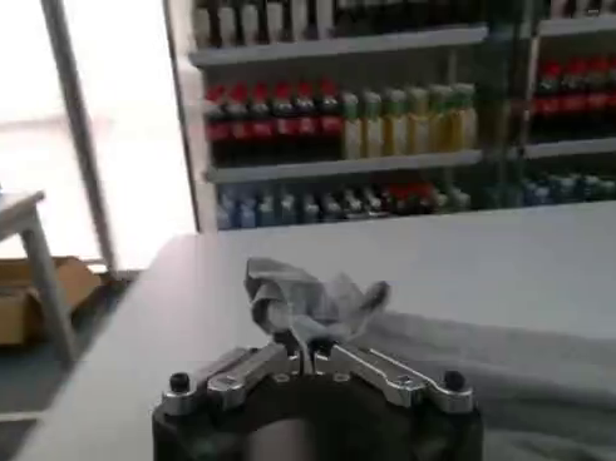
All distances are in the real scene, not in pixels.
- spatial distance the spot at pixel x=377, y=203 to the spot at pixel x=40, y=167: 163 cm
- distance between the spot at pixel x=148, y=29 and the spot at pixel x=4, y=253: 138 cm
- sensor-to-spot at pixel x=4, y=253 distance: 206 cm
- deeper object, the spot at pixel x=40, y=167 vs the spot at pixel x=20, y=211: The spot at pixel x=40, y=167
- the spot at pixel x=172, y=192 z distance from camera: 198 cm
